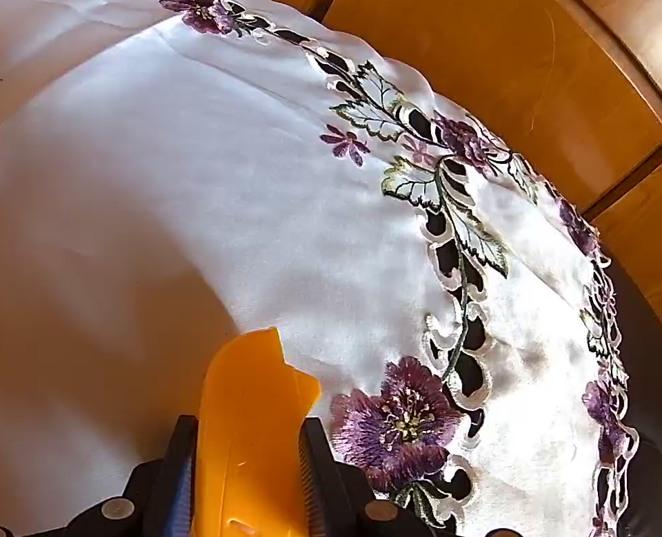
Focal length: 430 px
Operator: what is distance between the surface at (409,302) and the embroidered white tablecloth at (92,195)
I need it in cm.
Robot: 13.7 centimeters
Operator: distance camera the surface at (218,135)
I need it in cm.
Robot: 18.2 centimeters
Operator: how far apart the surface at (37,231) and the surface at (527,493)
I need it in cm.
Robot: 23.4 centimeters
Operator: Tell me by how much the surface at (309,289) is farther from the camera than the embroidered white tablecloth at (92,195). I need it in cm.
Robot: 2.8 centimeters
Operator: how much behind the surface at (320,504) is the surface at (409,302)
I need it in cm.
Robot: 10.9 centimeters
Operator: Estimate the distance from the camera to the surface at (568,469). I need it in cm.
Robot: 19.1 centimeters
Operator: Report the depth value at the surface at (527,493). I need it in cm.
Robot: 16.7 centimeters
